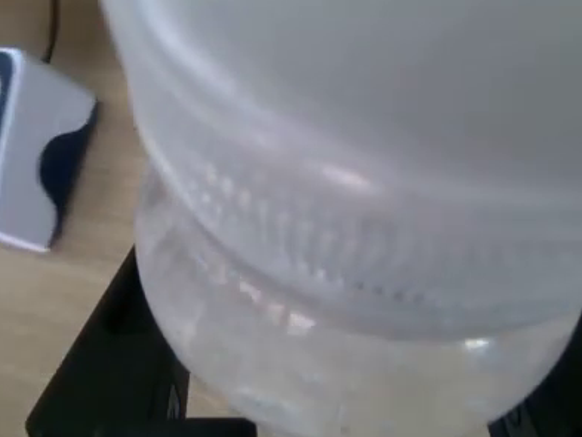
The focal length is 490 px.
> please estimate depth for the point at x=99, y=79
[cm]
Around 34.2 cm
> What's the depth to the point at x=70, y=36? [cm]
Around 36.1 cm
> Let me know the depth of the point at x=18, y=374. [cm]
Around 30.2 cm
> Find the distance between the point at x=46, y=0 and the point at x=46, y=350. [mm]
Around 276 mm
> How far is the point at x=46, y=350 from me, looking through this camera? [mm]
Around 300 mm
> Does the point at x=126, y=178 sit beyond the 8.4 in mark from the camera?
Yes
